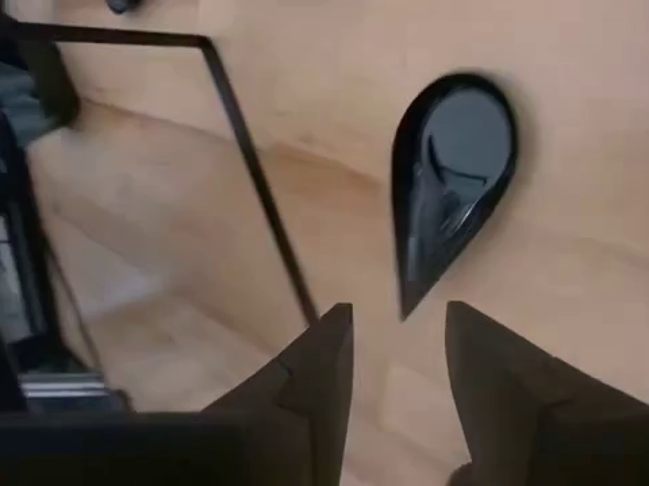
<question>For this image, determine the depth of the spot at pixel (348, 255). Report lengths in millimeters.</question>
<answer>Estimated at 227 millimeters.</answer>
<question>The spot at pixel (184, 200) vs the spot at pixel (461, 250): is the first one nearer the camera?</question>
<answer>no</answer>
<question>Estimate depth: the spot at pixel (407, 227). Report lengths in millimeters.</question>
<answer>That's 173 millimeters.</answer>
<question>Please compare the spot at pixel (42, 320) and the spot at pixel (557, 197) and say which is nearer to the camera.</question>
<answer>I'd say the spot at pixel (557, 197).</answer>
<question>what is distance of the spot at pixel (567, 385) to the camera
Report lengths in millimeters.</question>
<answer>The spot at pixel (567, 385) sits about 62 millimeters away.</answer>
